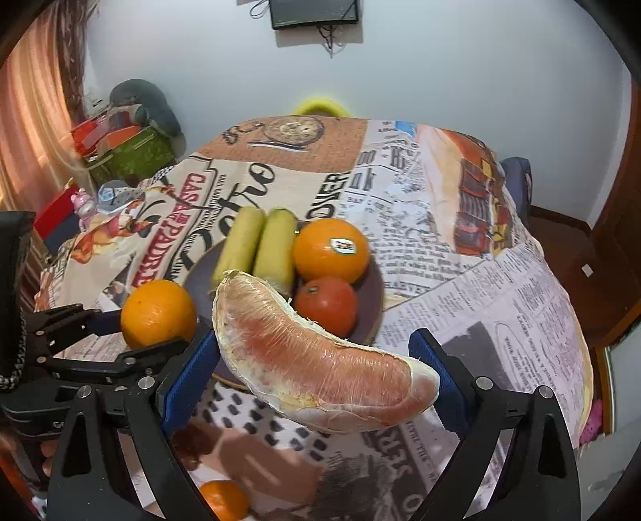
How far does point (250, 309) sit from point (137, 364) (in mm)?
78

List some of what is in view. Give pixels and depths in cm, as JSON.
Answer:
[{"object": "plate", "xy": [372, 297], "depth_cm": 20.9}, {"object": "peeled pomelo segment", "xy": [321, 367], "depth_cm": 8.7}]

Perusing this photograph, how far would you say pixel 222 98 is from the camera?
1081 millimetres

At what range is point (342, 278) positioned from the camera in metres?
0.202

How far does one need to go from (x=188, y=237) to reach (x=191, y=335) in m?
0.196

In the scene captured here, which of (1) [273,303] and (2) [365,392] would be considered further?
(1) [273,303]

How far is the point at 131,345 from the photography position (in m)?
0.134

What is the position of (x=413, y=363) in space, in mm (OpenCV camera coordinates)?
(36, 35, 79)

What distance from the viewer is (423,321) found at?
0.662 feet

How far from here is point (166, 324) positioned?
14.0 cm

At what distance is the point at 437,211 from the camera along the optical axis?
29.6cm

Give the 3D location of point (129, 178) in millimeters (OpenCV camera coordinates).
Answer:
(-1034, -489, 1047)

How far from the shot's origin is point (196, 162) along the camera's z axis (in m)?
0.417

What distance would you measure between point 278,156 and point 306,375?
422 mm

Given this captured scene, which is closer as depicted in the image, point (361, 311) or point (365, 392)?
point (365, 392)

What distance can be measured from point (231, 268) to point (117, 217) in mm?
269

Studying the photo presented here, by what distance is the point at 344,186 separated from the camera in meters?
0.340
